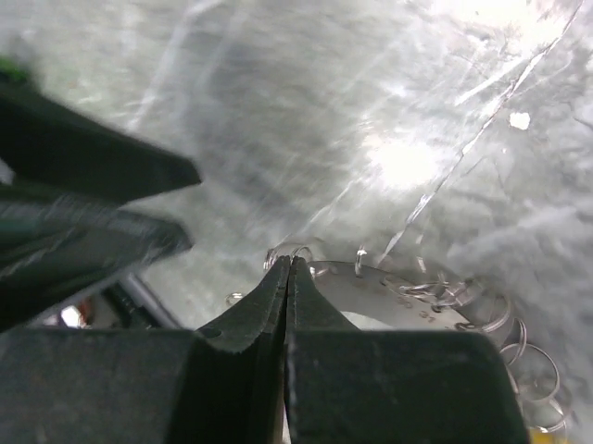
pixel <113, 121> distance from lens (cm)	27.2
pixel <315, 157> vs pixel <474, 49> nearer camera	pixel <474, 49>
nearer the camera, pixel <365, 265> or pixel <231, 265>	pixel <365, 265>
depth of pixel <143, 40> (cm)	22.8
lens-to-pixel <208, 107> distance (cm)	21.3
straight-line distance pixel <208, 107> to pixel <365, 265> (cm)	12.8
point-to-point distance pixel <113, 121>–pixel <231, 265> (cm)	14.5
